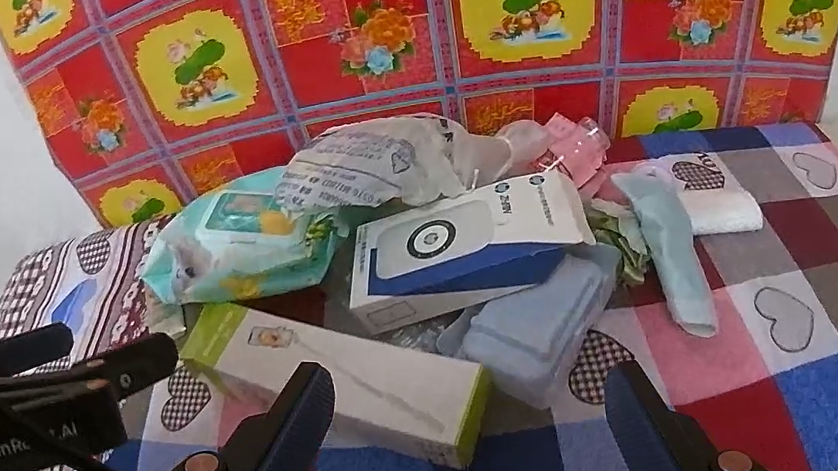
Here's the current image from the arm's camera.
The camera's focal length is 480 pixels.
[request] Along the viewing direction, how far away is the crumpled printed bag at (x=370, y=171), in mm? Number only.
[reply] 293
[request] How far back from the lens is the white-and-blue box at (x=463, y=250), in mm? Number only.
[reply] 283
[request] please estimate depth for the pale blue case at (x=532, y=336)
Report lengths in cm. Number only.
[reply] 27.4
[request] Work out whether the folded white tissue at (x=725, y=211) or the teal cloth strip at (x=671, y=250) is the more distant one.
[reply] folded white tissue
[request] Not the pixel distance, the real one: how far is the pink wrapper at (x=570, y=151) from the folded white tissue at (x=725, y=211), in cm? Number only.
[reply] 13.4
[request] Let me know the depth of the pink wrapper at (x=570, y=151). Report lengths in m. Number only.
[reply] 0.349
